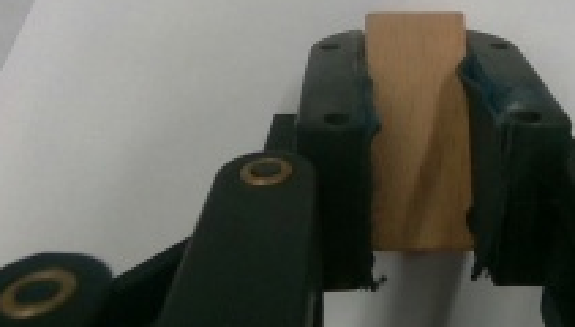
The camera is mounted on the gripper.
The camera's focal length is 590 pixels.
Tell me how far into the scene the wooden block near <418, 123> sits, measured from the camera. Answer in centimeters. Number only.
9.3
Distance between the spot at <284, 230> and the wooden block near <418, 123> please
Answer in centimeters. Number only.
3.6
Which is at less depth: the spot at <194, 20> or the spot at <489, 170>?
spot at <489, 170>
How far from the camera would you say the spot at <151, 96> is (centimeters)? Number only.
11.5
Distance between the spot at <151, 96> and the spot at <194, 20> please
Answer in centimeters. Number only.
1.7
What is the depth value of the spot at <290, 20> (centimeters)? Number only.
11.3
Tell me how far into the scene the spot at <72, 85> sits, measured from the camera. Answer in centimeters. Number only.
11.8
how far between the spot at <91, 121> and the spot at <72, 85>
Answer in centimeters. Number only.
0.8
